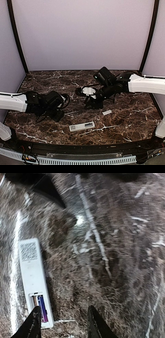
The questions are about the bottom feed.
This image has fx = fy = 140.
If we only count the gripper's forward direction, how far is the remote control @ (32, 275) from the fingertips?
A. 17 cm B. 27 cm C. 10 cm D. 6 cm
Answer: C. 10 cm
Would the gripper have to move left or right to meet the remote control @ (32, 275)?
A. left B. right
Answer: A. left
